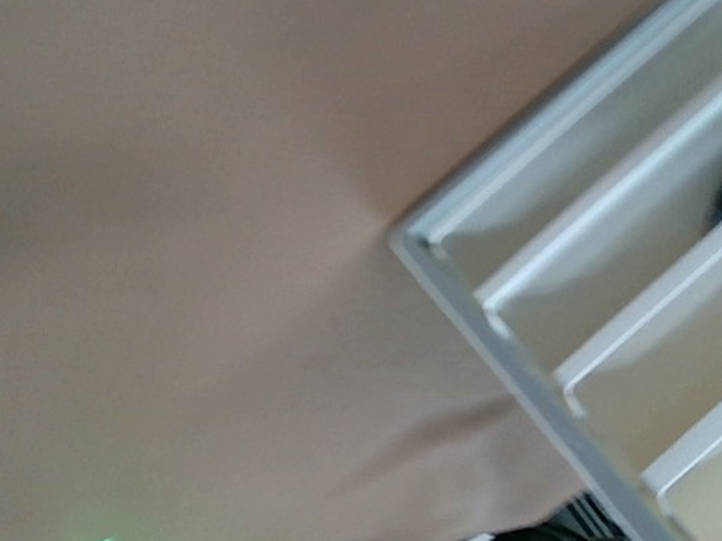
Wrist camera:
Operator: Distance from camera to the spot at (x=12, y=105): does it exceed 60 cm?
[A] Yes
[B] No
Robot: [B] No
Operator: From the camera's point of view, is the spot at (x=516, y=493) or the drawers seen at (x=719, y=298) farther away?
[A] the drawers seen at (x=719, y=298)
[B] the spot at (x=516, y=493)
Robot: [B] the spot at (x=516, y=493)
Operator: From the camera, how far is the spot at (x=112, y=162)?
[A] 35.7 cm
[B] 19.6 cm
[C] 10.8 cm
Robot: [A] 35.7 cm
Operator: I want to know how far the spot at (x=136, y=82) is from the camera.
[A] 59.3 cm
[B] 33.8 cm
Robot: [B] 33.8 cm
